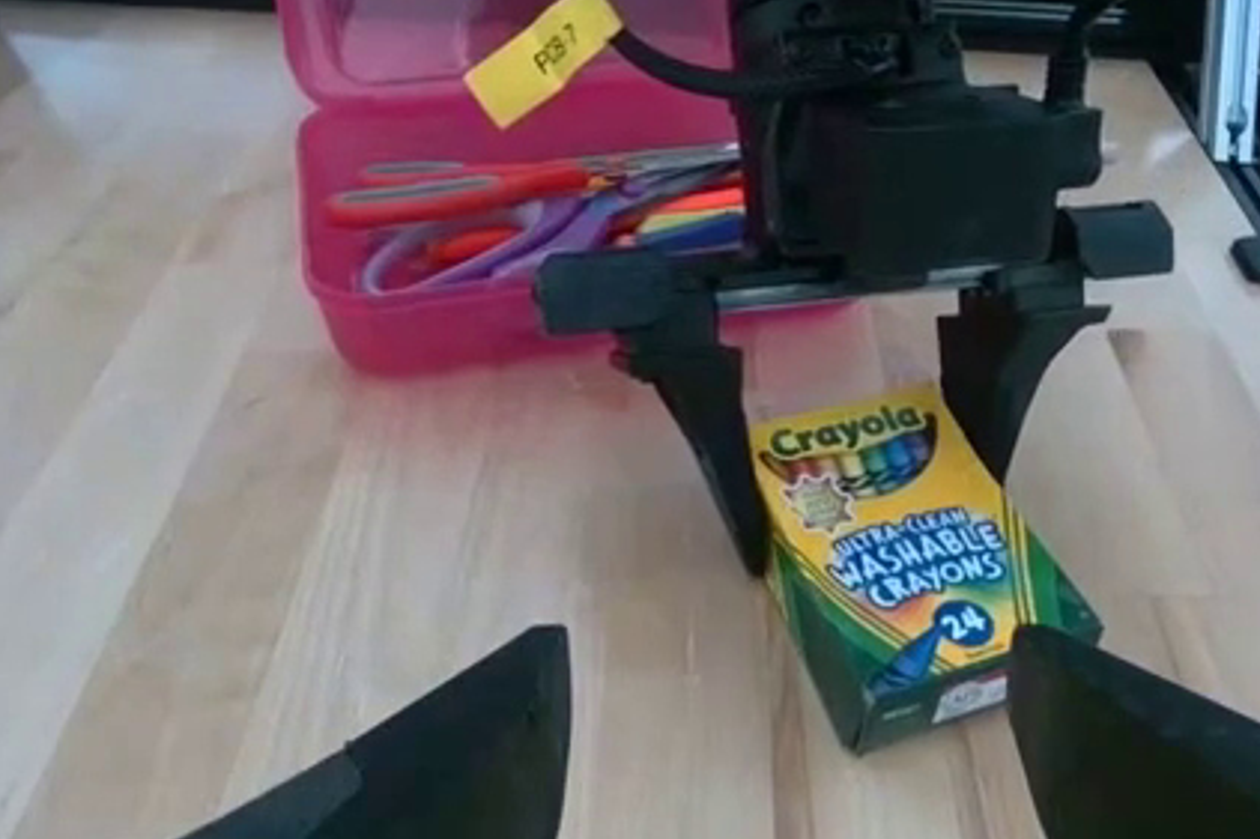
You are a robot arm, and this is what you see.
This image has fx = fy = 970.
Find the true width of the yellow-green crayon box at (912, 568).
7.3 centimeters
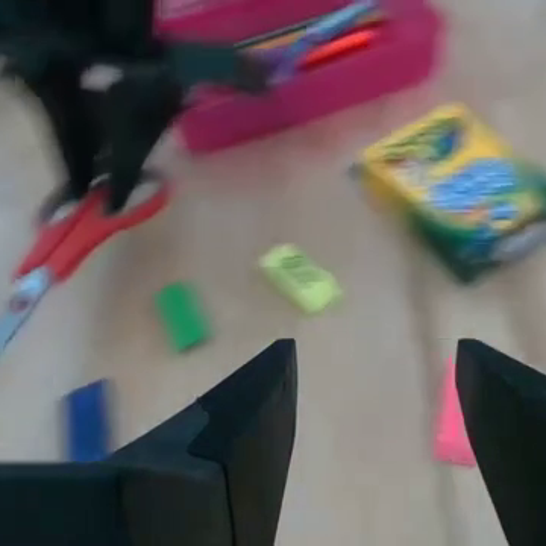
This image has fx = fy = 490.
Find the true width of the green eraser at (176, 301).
2.3 centimeters
